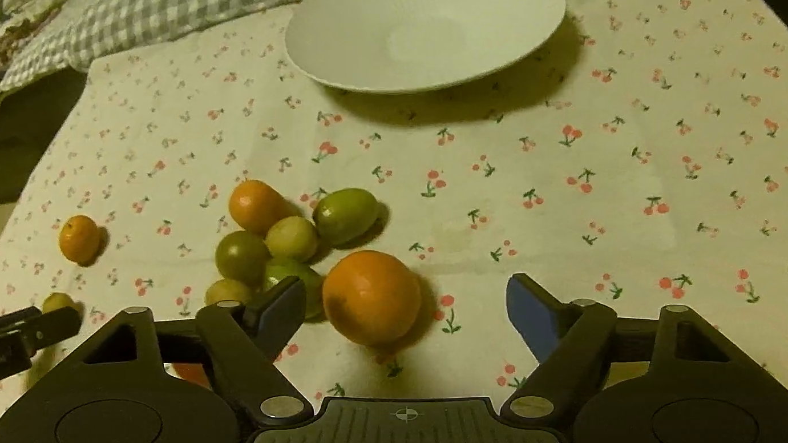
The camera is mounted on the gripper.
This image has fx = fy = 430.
In terms of actual size, which is smaller: the small orange at [255, 206] or the large orange at [371, 296]? The small orange
If the small orange at [255, 206] marks the destination, how far should the large orange at [371, 296] travel left/right, up/down and forward/back as the camera sees it? [meters] 0.065 m left, 0.033 m up and 0.047 m forward
In the picture, is the small orange at [255, 206] further left or further right than the empty white plate at [424, 28]? Left
To place the empty white plate at [424, 28] at the large orange at [371, 296], would a person move it down or up in the picture? Down
The small orange at [255, 206] is the target. Does the empty white plate at [424, 28] need to go farther from the camera or closer to it to reach it? Answer with one word. Closer
